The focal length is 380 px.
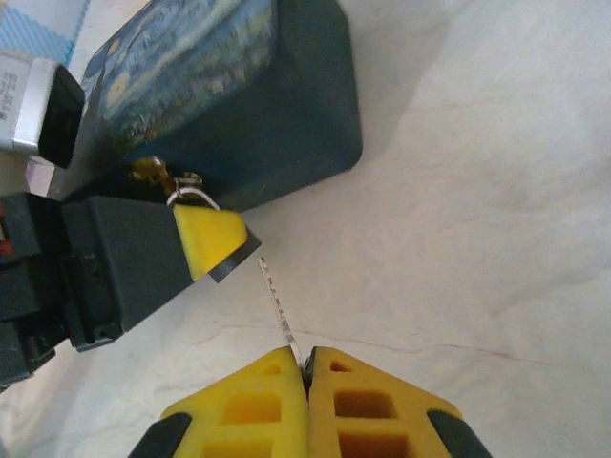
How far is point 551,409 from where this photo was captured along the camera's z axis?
0.135m

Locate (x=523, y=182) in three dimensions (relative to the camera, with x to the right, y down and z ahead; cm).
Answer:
(9.3, -2.0, 15.6)

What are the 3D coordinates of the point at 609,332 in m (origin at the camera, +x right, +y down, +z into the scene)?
(0.108, 0.036, 0.130)

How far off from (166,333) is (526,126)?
258 millimetres

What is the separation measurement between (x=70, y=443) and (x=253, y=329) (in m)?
0.232

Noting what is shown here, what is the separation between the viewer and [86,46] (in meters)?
0.518

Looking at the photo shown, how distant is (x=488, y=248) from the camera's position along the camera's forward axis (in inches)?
6.25

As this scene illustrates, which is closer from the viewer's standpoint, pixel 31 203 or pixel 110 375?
pixel 31 203

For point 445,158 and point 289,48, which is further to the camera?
point 445,158

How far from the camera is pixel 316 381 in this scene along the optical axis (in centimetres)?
7.3

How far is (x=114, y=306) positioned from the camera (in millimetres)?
157

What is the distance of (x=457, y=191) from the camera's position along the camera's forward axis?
0.172 m

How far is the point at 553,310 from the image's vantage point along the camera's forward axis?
14.1cm

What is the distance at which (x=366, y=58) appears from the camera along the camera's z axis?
22.0 centimetres

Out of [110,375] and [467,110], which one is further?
[110,375]

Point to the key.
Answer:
(277,301)

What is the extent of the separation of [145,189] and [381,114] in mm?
131

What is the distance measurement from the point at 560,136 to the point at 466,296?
0.248 feet
